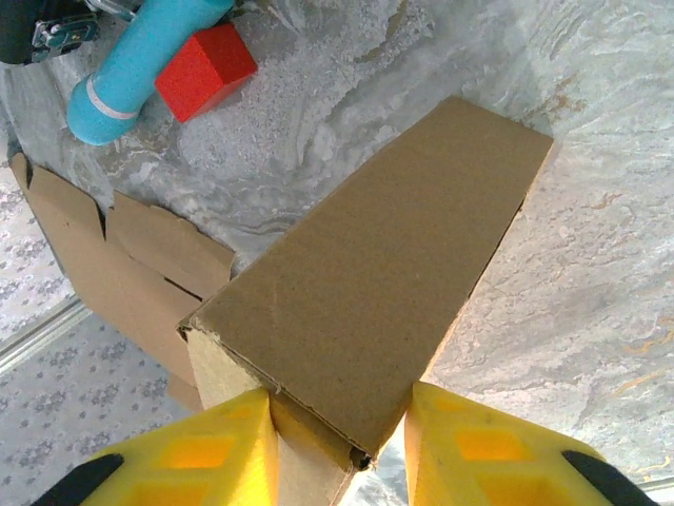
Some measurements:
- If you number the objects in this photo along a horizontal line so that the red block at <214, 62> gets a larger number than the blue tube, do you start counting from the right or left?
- left
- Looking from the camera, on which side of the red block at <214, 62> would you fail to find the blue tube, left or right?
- right
